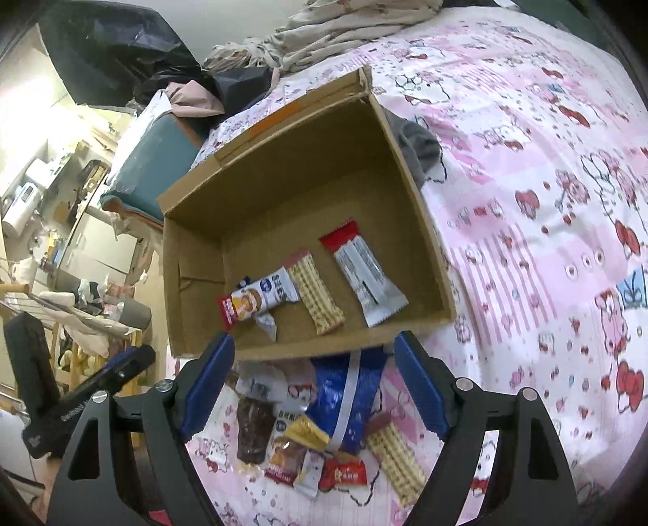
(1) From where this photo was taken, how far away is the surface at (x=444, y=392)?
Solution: 7.0 cm
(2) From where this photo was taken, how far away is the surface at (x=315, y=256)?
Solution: 28.0 cm
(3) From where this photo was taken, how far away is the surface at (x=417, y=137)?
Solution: 25.0 cm
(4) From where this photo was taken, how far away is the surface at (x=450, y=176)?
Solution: 23.9 cm
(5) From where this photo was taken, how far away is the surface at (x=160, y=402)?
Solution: 6.3 cm
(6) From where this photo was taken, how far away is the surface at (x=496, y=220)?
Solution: 19.5 cm
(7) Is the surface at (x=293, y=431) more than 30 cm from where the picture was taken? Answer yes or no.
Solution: No
